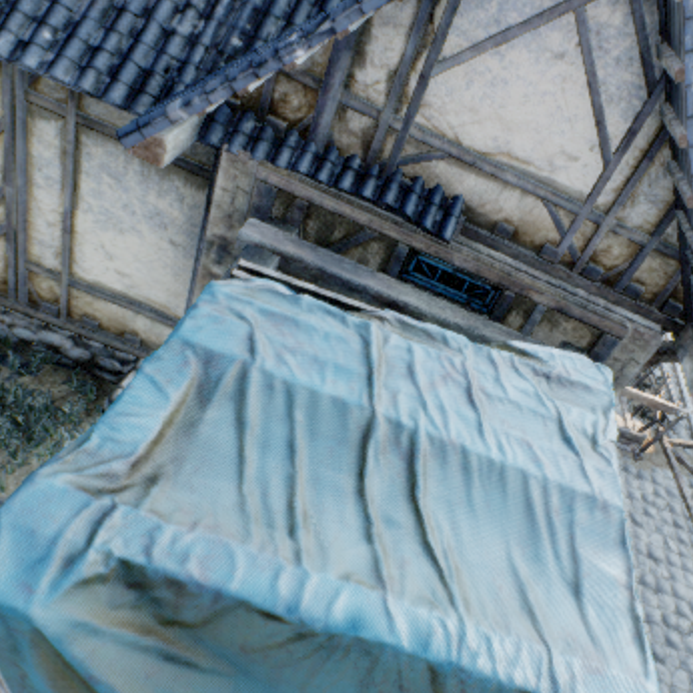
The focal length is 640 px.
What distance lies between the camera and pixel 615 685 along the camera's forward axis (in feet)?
9.91

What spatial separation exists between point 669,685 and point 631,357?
13.4 ft

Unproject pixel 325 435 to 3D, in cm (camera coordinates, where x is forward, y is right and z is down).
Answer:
(388, -10, 54)

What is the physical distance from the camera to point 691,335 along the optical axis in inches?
208

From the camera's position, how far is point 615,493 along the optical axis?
4089 millimetres

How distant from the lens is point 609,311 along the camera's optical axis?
5.43 meters

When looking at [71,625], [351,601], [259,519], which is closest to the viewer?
[71,625]

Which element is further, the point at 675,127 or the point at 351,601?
the point at 675,127

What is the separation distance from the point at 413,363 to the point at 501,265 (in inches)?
59.4

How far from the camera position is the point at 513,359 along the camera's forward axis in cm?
489

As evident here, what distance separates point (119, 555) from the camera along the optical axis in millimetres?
2907

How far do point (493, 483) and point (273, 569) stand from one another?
156 cm

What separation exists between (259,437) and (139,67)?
327 cm

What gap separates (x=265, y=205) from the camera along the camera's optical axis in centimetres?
552

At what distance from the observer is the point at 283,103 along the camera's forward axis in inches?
209

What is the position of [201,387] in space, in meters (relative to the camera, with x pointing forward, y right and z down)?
(3.88, -0.80, 0.25)

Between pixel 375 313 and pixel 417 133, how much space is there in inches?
59.2

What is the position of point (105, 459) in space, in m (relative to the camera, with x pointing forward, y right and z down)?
(3.30, -1.13, 0.56)

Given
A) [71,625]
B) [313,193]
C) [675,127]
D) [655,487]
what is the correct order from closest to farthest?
[71,625] < [675,127] < [313,193] < [655,487]

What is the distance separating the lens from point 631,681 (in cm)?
306

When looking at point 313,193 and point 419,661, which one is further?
point 313,193

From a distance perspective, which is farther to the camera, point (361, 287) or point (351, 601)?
point (361, 287)

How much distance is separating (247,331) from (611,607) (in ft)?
9.15
